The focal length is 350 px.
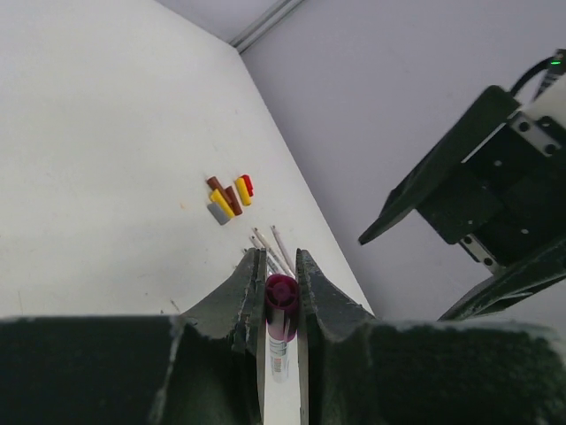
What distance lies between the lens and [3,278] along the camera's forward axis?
0.712ft

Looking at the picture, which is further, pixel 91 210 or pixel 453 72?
pixel 453 72

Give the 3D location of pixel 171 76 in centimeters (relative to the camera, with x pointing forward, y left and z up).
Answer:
(50.2, 16.4, 20.3)

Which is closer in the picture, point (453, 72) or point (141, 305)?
point (141, 305)

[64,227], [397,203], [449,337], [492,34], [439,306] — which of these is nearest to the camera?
[449,337]

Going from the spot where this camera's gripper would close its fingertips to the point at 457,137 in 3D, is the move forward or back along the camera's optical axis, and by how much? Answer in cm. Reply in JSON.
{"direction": "forward", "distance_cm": 6.4}

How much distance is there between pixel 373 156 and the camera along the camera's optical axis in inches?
29.14

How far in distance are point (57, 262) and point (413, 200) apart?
0.822 ft

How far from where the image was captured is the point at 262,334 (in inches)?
3.86

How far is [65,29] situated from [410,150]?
605 millimetres

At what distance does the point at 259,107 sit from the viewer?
2.446 feet

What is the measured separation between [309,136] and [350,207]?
187 millimetres

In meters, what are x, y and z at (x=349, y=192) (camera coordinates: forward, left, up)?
(0.767, -0.147, 0.052)

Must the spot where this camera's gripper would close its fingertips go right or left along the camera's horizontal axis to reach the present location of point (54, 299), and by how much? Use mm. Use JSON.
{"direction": "left", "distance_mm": 157}

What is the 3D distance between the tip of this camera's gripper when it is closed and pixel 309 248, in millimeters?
475

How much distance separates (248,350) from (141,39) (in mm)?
531

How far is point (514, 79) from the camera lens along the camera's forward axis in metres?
0.617

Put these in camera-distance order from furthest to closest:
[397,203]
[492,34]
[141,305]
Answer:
[492,34] → [141,305] → [397,203]

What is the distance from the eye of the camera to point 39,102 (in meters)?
0.298

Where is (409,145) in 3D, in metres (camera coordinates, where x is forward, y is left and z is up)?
(0.709, -0.259, 0.144)

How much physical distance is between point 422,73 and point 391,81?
60mm

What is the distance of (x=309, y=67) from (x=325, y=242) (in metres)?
0.395

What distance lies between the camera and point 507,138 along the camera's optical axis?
219 mm

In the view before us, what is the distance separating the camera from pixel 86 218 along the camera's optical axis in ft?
0.931

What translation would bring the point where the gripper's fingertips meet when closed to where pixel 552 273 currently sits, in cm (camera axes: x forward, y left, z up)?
(4.1, -14.9, -1.4)

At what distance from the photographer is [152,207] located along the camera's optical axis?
1.153ft

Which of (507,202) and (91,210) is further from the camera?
(91,210)
